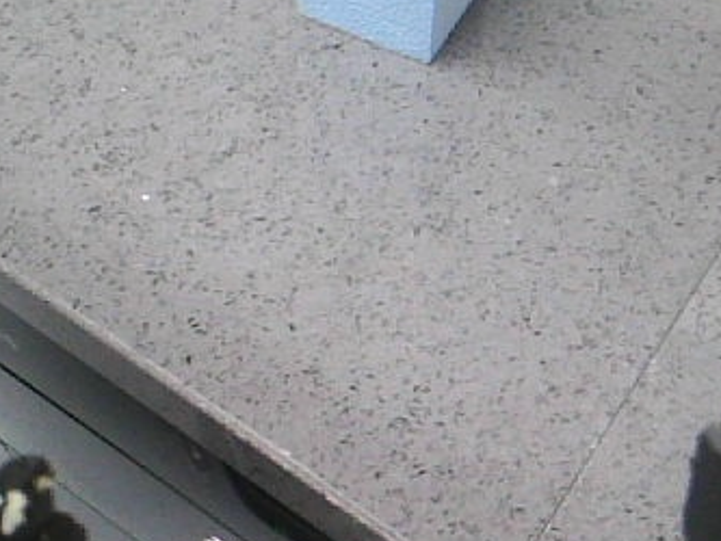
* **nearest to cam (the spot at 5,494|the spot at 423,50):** spot at 5,494
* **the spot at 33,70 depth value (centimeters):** 41
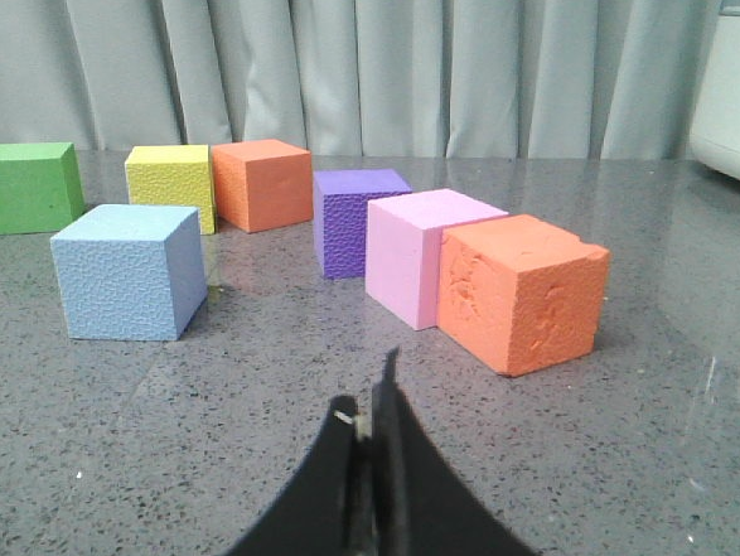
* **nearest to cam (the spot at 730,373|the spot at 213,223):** spot at 730,373
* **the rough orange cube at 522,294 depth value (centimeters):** 29
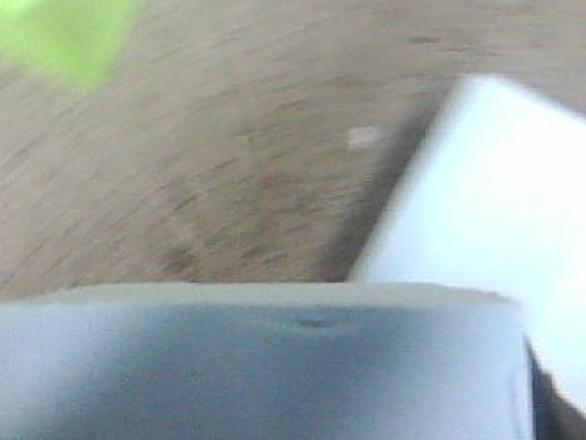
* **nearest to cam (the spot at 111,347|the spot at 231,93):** spot at 111,347
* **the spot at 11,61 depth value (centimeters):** 28
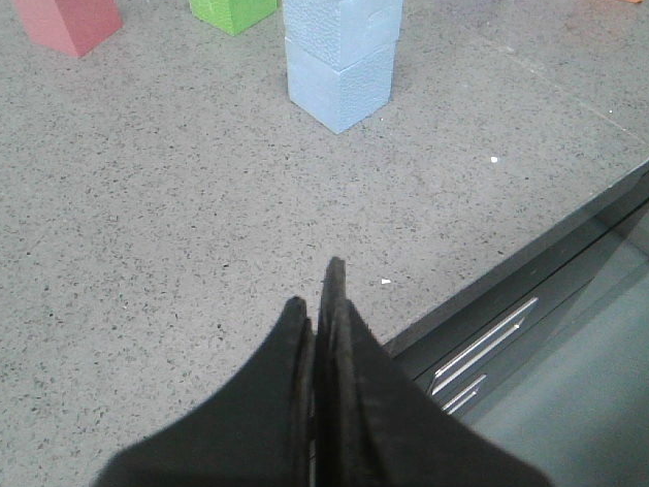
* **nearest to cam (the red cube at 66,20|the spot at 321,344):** spot at 321,344
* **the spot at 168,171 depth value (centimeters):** 37
